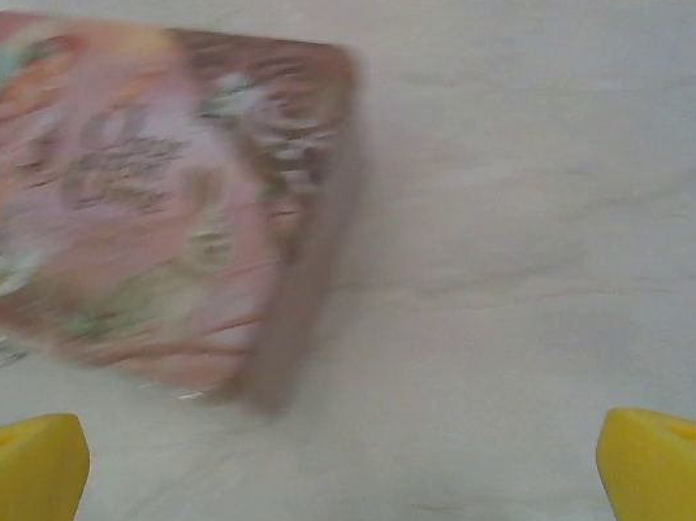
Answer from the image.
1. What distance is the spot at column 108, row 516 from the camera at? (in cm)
roughly 25.1 cm
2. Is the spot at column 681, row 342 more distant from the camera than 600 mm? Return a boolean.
false
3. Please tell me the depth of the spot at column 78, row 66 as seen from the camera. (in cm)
roughly 26.4 cm
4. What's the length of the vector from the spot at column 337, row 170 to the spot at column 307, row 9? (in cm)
roughly 21.3 cm
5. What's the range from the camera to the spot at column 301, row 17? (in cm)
roughly 38.4 cm
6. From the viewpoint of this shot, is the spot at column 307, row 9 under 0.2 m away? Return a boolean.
false
